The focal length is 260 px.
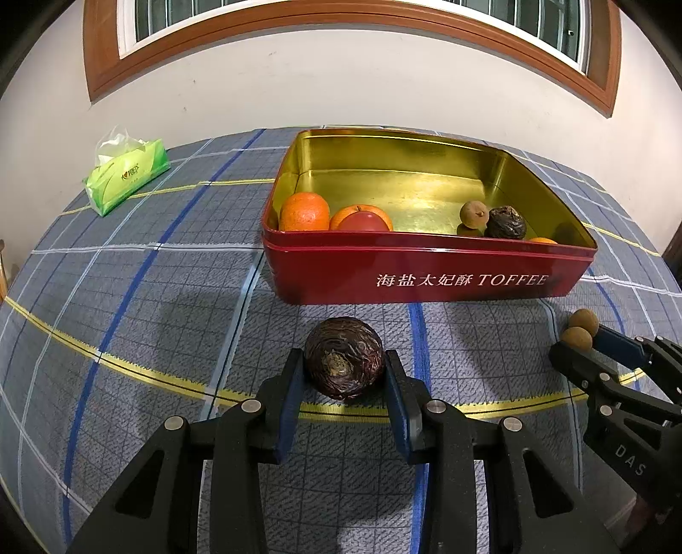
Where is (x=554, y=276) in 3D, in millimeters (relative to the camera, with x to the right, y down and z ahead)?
(149, -9, 140)

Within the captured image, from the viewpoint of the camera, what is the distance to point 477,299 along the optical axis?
0.508 ft

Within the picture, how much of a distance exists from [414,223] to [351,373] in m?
0.148

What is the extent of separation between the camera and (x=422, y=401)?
80 mm

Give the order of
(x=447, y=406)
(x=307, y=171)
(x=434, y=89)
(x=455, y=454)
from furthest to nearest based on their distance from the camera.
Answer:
(x=434, y=89)
(x=307, y=171)
(x=447, y=406)
(x=455, y=454)

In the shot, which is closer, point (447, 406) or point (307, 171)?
point (447, 406)

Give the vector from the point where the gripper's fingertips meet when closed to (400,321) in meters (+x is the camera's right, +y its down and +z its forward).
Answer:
(0.034, -0.016, 0.016)

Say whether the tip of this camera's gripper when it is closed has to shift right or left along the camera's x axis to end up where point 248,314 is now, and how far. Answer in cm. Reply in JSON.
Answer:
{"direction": "left", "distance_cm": 5.6}

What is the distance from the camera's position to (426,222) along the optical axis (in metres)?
0.208

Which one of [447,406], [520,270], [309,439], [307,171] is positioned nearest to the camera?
[447,406]

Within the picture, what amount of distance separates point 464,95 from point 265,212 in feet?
1.980

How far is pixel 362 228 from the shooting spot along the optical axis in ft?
0.417

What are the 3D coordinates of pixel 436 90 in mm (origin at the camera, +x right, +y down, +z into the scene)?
(212, -445, 436)

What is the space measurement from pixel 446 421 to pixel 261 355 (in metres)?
0.100

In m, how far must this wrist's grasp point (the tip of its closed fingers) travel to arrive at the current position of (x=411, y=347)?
0.038

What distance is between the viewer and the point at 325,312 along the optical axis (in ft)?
0.497

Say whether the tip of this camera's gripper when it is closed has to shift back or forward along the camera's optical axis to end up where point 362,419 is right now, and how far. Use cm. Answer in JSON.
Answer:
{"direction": "back", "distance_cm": 1.9}

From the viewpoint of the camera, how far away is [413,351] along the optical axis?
0.134 meters

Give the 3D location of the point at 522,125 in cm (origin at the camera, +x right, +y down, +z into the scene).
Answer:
(46.9, -42.6, 46.2)

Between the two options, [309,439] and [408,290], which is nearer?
[309,439]

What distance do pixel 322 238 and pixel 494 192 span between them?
0.251 meters

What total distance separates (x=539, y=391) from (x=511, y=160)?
0.799 feet

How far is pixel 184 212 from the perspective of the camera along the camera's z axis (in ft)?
0.735

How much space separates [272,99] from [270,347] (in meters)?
0.567

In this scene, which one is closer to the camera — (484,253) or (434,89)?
(484,253)

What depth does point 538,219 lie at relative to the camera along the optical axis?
20.2 cm

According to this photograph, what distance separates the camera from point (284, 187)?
175 mm
